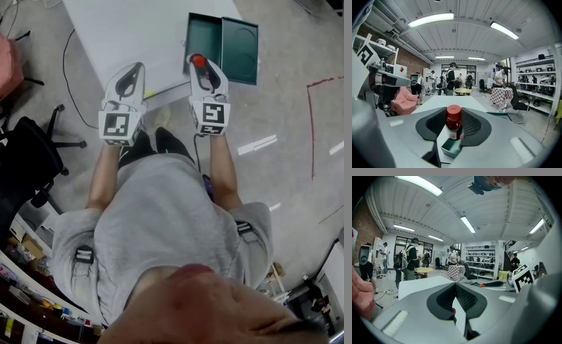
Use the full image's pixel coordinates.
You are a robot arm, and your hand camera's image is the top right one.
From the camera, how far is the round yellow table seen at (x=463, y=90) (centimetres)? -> 162.0 cm
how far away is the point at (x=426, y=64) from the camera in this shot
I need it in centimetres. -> 410.7 cm
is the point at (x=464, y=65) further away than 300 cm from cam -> yes
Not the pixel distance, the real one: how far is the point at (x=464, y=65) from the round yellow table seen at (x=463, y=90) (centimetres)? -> 367.0 cm
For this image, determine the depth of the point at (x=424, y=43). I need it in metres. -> 2.042 m
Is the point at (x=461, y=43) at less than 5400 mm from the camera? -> yes
